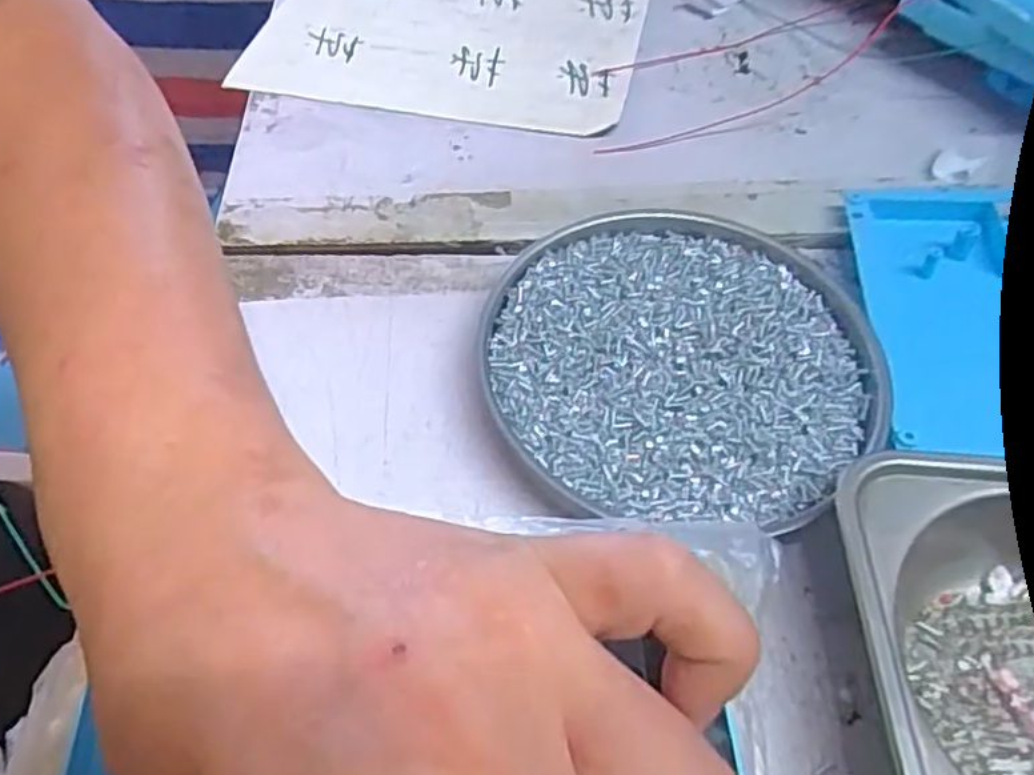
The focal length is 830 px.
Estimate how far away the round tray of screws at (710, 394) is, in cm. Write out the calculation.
Opposite edges: (480, 372), (890, 372)
Actual size ≈ 15.0 cm
Apparent size = 890 - 480 = 410 px
Distance = focal length · actual size / apparent size = 830 · 15.0 / 410 = 30.4 cm
